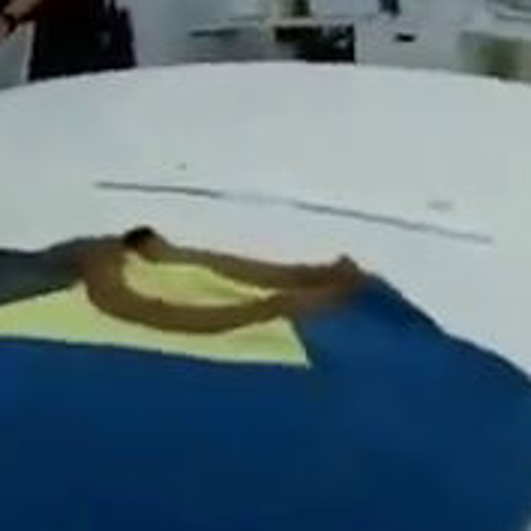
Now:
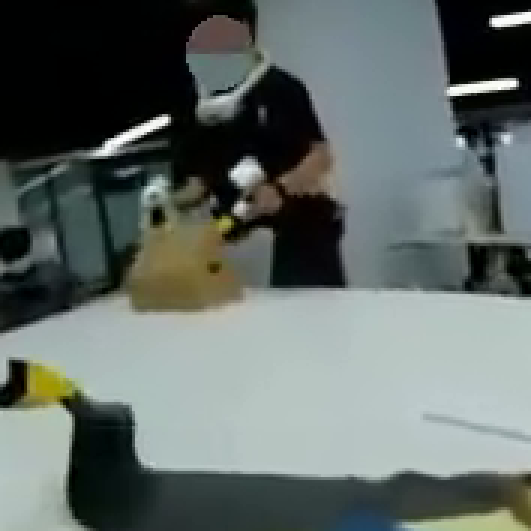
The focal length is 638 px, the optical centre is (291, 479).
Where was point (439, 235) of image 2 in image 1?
[240, 21]
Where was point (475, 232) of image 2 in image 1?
[279, 16]
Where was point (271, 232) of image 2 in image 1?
[33, 28]
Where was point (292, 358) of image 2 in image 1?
out of view
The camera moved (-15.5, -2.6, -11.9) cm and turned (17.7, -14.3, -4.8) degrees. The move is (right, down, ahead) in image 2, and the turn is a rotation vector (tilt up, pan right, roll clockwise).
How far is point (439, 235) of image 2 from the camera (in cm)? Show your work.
Match in image 1: (240, 21)
Lens distortion: too large to triangulate
Depth by eye ≈ 262.6 cm
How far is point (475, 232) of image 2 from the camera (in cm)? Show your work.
Match in image 1: (279, 16)
Lens distortion: too large to triangulate
Depth by eye ≈ 250.8 cm
